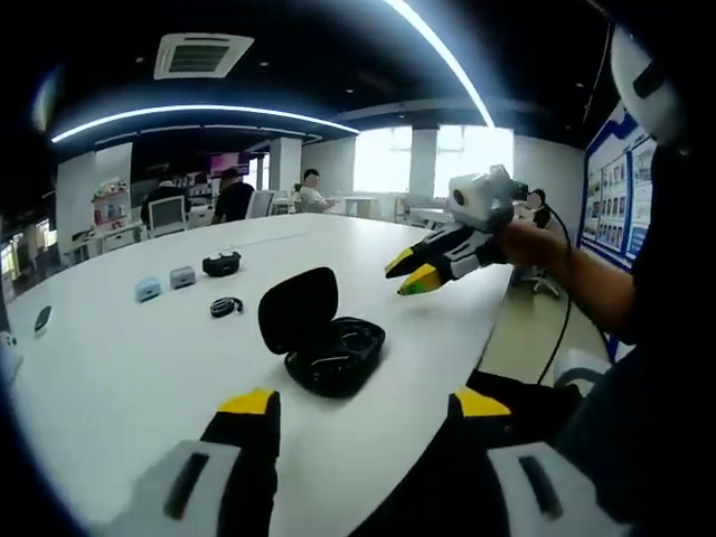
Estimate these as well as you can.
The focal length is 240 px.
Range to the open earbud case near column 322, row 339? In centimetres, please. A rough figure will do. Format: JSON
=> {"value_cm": 19}
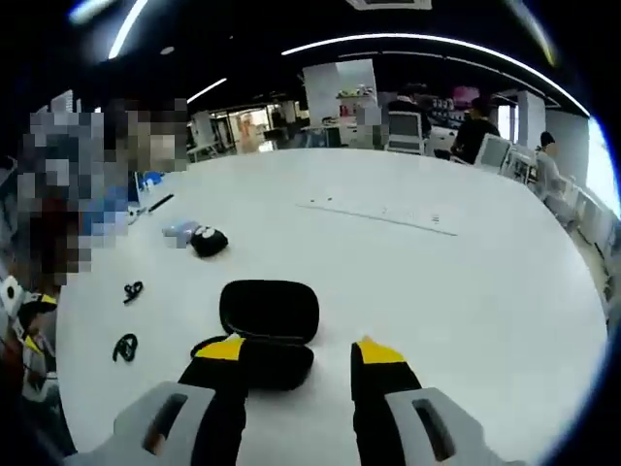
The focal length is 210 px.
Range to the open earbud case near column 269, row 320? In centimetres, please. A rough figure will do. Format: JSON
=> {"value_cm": 16}
